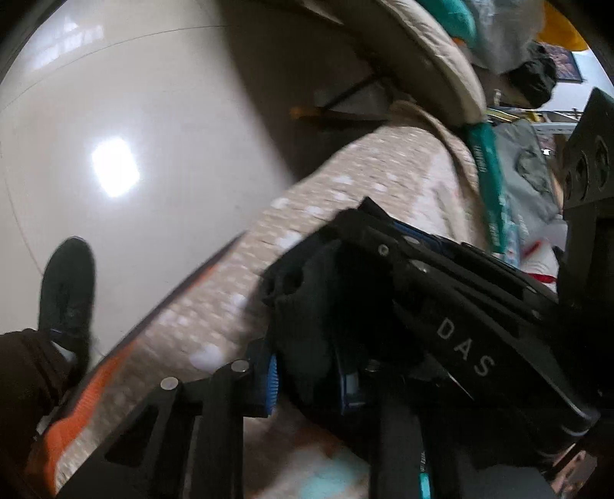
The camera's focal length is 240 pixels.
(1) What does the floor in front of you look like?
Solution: It is a glossy, pale floor that looks like tile.
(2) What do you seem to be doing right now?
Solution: Handling a dark, fabric-like item
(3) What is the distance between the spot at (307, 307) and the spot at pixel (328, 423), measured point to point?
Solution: 73 mm.
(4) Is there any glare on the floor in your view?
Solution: Yes, a bright patch of light is reflected on the shiny floor at the left.
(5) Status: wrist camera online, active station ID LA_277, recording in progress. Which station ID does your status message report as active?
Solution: LA_277
